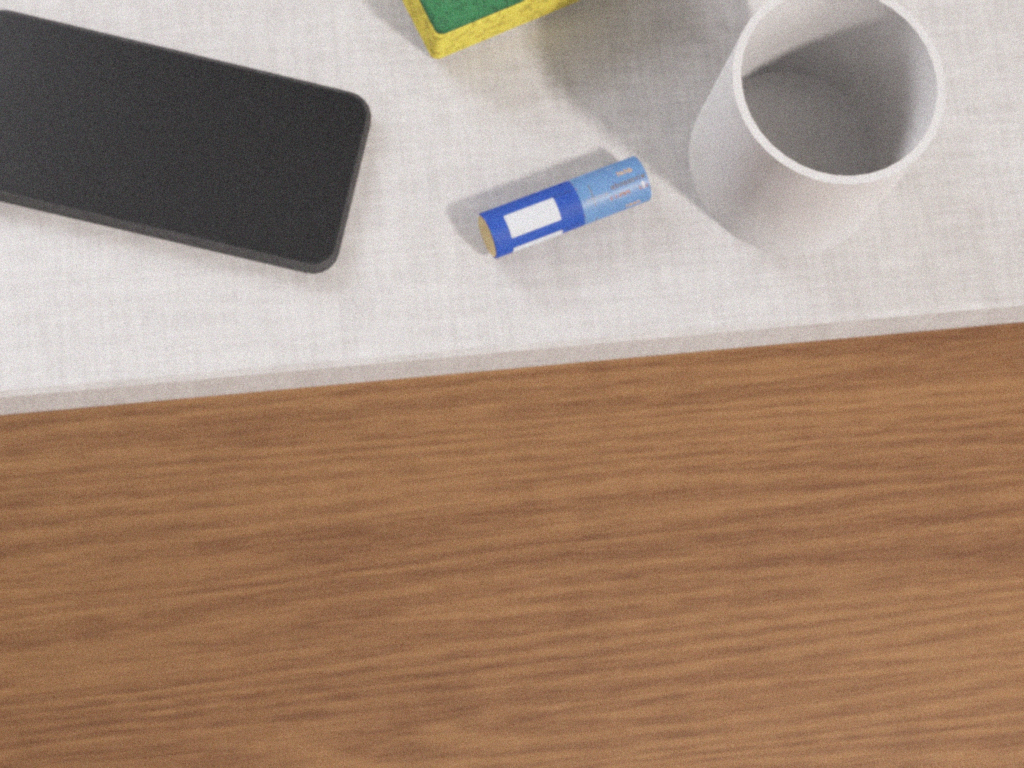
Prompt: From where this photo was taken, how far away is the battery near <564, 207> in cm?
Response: Approximately 77.2 cm.

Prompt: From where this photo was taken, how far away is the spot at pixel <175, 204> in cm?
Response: Approximately 76.5 cm.

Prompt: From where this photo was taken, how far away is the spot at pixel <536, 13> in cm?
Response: Approximately 80.2 cm.

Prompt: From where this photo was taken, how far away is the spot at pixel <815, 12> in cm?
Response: Approximately 75.8 cm.

